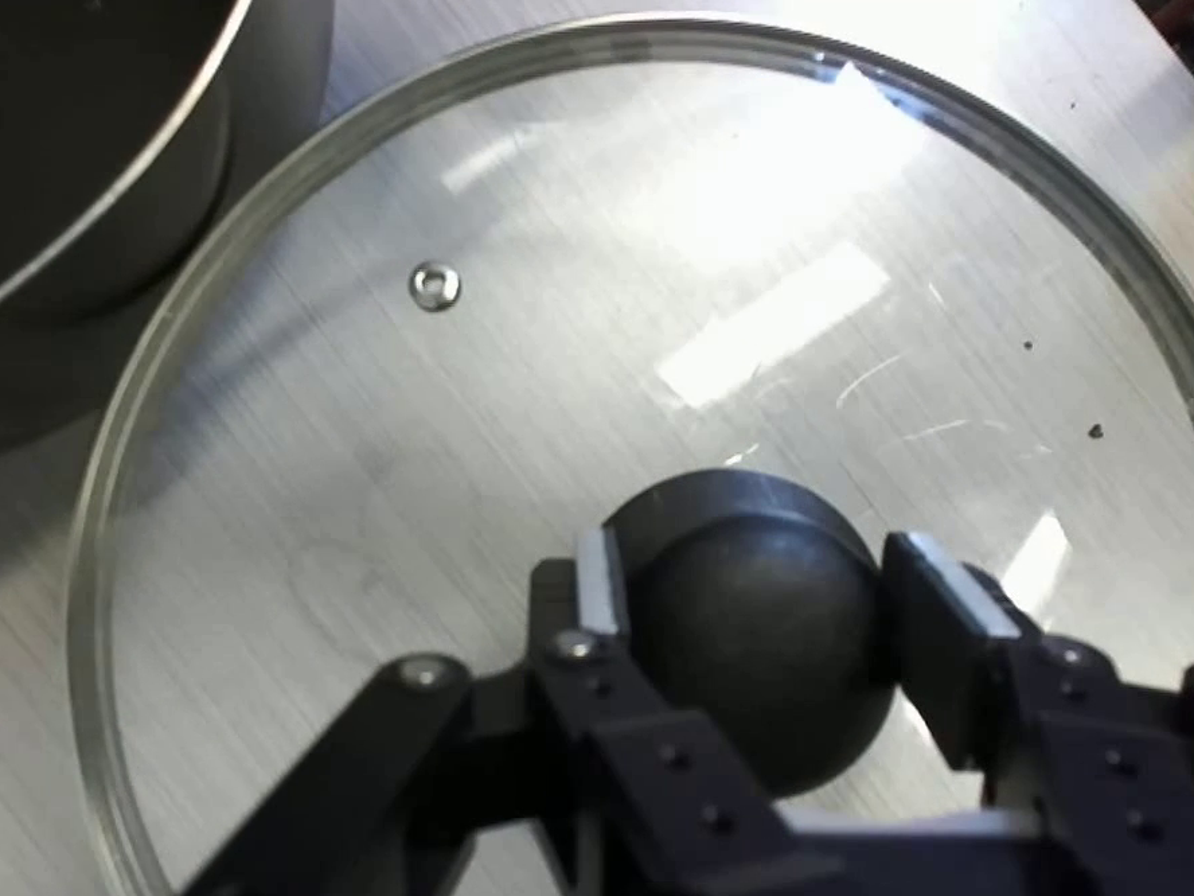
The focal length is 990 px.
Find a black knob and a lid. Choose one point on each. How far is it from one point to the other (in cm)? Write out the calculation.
Black knob: at (749, 569), depth ~ 15.2 cm
Lid: at (671, 246), depth ~ 27.5 cm
Offset in the image plane ~ 8.0 cm
Depth offset = 27.5 - 15.2 = 12.3 cm
Straight-line distance = sqrt(offset in the image plane**2 + depth offset**2) = sqrt(8.0**2 + 12.3**2) = 14.7 cm
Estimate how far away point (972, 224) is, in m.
0.285
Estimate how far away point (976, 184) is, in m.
0.286
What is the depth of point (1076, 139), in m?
0.293
